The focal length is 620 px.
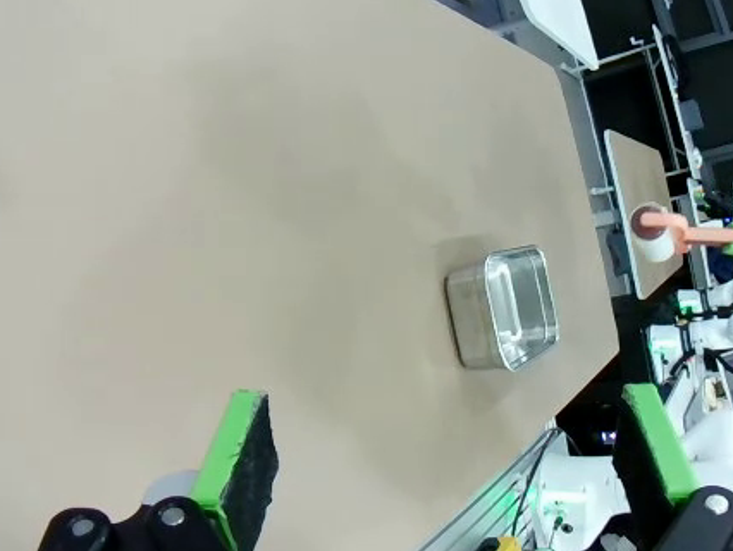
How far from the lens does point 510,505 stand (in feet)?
3.302

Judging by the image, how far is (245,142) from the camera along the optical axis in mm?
456

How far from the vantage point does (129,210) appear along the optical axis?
0.367 m

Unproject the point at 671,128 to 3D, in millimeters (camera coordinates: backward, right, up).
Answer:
(-3957, 2145, 1027)

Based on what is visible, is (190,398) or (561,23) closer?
(190,398)

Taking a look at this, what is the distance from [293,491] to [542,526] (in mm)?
751

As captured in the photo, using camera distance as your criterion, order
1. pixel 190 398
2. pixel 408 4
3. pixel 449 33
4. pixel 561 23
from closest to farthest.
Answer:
pixel 190 398 < pixel 408 4 < pixel 449 33 < pixel 561 23

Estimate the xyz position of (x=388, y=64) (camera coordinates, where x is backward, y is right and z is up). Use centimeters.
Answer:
(-63.9, 2.0, 22.3)

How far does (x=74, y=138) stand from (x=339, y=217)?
9.72 inches

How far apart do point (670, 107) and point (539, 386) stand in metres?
3.909

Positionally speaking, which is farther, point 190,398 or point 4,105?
point 190,398

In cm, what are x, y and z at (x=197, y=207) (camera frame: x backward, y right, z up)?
(-41.1, -11.5, 4.4)

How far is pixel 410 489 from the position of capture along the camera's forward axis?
21.29 inches

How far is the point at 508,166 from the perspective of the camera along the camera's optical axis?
0.856 m

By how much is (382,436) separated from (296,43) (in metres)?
0.349

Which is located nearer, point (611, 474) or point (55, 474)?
point (55, 474)

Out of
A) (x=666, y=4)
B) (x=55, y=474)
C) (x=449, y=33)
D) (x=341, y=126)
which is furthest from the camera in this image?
(x=666, y=4)

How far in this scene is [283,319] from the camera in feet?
1.509

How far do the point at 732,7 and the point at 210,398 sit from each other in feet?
14.881

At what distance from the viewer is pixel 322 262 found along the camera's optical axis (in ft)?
1.663

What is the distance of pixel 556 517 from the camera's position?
1.049 metres

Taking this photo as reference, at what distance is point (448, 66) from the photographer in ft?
2.478

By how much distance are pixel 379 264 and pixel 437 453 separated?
19.2 cm
